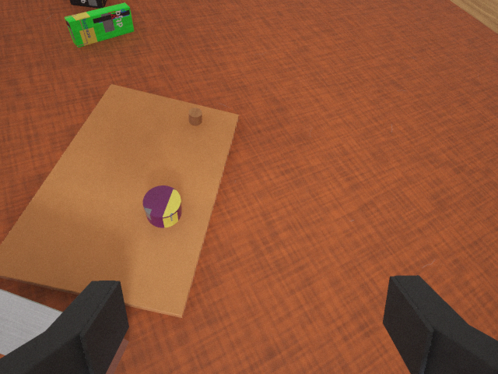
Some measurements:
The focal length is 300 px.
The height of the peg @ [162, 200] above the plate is 2 cm.
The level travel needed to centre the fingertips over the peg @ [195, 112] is 19 cm.
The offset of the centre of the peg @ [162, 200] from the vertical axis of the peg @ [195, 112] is 10 cm.
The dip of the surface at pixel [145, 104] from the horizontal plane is 0 degrees.
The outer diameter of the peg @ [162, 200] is 3 cm.
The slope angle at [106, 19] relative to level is 90 degrees.
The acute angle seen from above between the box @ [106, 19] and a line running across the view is 41 degrees.
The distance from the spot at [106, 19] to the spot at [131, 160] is 19 cm.
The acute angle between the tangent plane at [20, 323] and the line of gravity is 90 degrees.
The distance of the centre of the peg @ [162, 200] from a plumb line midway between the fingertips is 10 cm.
